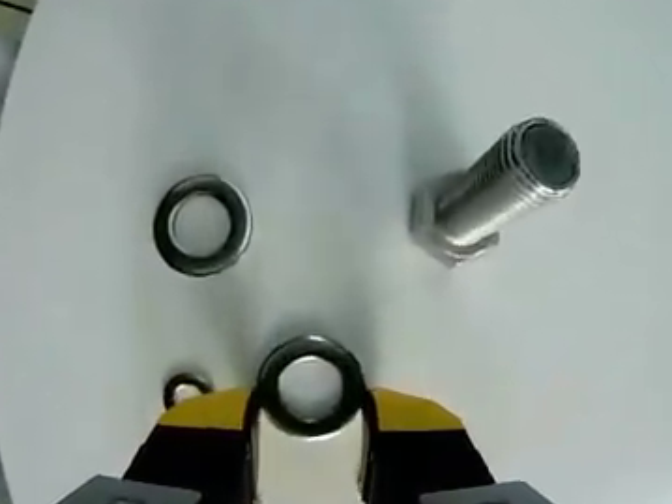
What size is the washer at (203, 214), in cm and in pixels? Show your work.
Real span ≈ 3.7 cm
Edges: (203, 175), (203, 276)
Apparent span = 276 - 175 = 101 px
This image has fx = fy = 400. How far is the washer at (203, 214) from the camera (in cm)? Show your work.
Depth = focal length * real span / apparent span = 400 * 3.7 / 101 = 14.7 cm
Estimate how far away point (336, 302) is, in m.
0.132
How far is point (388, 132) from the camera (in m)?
0.146
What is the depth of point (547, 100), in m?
0.148
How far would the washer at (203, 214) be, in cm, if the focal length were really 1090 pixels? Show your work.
Depth = focal length * real span / apparent span = 1090 * 3.7 / 101 = 39.9 cm
